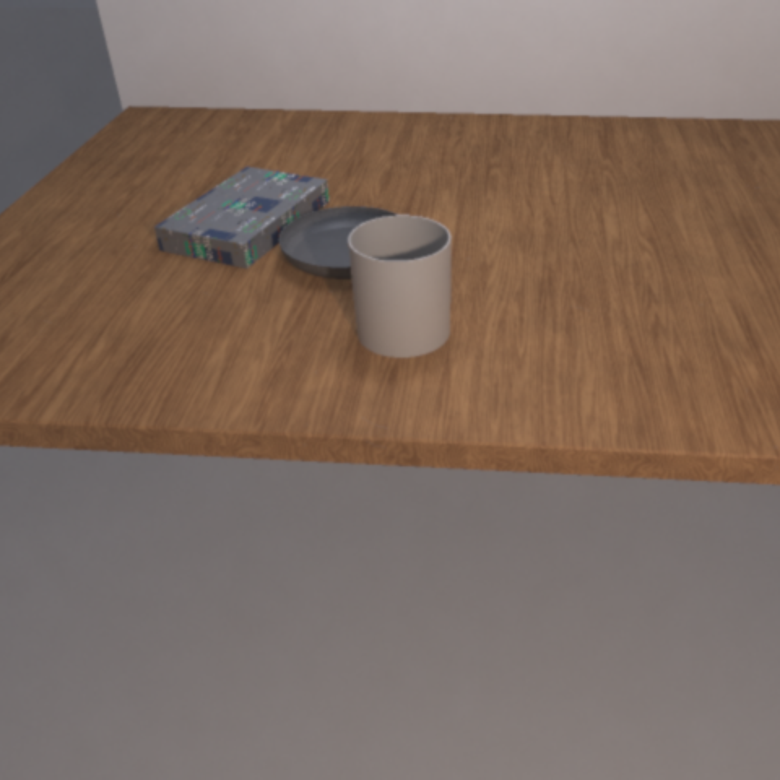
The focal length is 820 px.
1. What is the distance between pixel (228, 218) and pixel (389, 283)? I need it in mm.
approximately 298mm
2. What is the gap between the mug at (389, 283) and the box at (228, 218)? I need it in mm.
approximately 134mm
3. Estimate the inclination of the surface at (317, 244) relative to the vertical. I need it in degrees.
approximately 90 degrees
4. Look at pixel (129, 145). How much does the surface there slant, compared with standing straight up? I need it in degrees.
approximately 90 degrees
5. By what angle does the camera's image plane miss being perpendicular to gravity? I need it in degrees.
approximately 53 degrees
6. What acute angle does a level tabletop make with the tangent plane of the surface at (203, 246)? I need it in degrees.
approximately 89 degrees
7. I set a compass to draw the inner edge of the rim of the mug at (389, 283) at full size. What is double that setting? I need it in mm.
approximately 85mm
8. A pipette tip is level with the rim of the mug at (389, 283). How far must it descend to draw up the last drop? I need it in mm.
approximately 93mm
